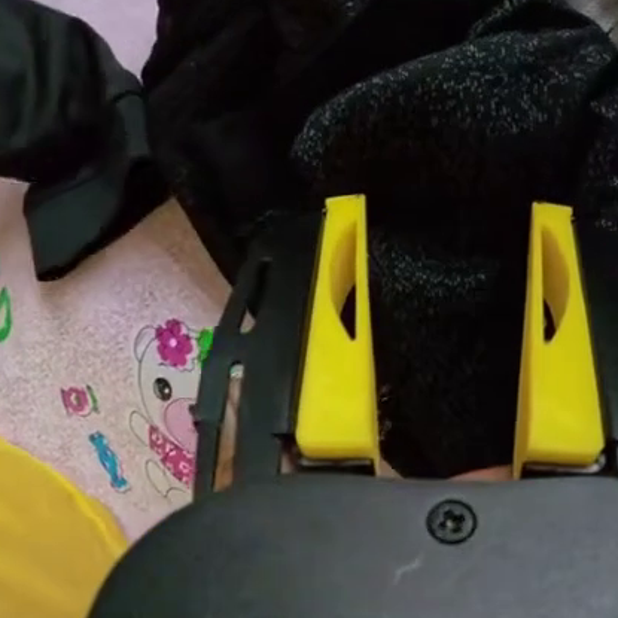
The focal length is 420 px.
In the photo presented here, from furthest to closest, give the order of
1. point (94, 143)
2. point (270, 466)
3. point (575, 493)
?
point (94, 143)
point (270, 466)
point (575, 493)

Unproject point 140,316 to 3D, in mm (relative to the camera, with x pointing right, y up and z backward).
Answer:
(-114, -9, -284)

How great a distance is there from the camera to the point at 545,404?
6.3 cm

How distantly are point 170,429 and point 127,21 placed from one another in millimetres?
316

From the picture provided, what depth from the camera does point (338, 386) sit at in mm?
75

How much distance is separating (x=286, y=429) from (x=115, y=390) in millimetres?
260

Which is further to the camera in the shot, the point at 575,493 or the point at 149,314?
the point at 149,314

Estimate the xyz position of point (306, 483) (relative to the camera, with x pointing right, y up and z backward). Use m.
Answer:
(-0.002, -0.025, -0.059)

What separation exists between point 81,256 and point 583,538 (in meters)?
0.327

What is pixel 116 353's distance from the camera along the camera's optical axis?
291 millimetres

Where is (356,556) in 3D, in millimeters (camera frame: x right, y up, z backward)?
(4, -32, -51)

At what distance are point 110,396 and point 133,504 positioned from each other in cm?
7.8

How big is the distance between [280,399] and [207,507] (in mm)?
23

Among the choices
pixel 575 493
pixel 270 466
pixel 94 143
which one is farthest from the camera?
pixel 94 143

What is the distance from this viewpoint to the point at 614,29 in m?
0.132

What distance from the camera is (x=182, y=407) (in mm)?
277

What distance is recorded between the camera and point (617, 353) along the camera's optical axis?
64 millimetres

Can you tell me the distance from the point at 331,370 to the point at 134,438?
0.260 meters

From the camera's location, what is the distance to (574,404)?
0.202 feet

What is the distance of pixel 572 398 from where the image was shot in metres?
0.062

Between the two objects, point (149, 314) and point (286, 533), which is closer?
point (286, 533)

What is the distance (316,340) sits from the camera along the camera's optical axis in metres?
0.082

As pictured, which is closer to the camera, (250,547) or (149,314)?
(250,547)
